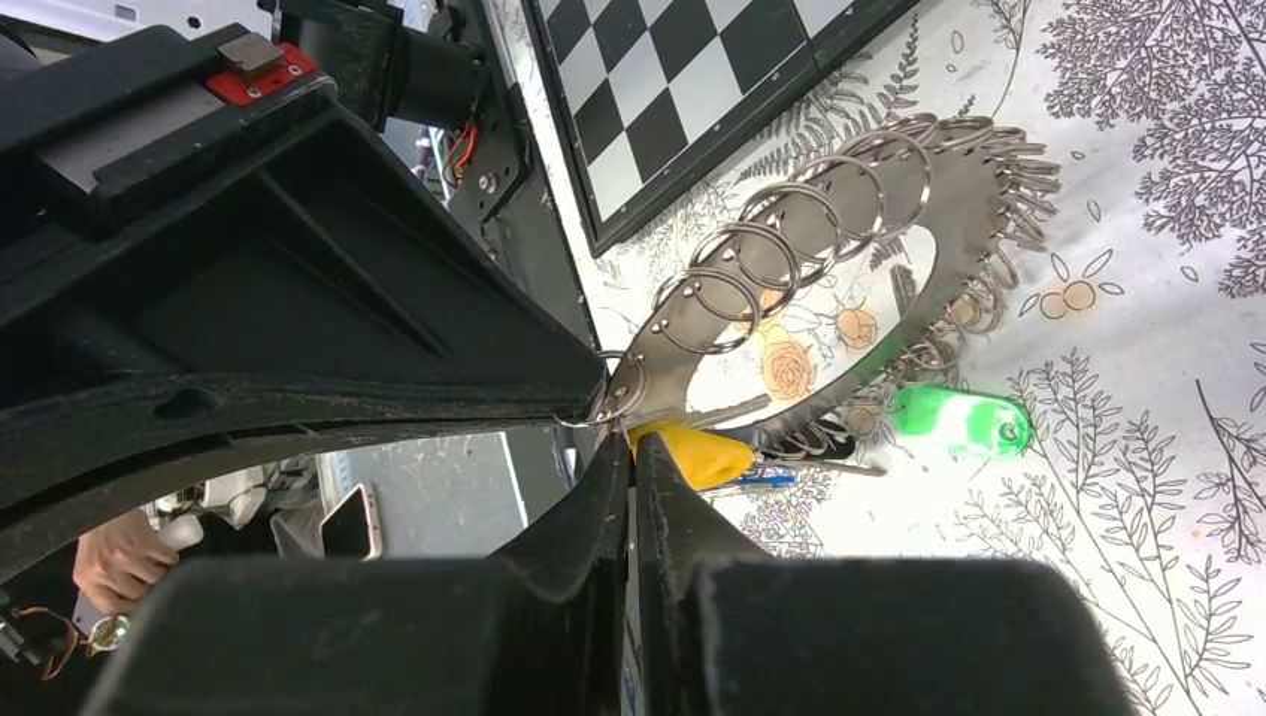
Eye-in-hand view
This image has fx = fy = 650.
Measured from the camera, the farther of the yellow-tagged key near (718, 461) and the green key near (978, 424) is the green key.
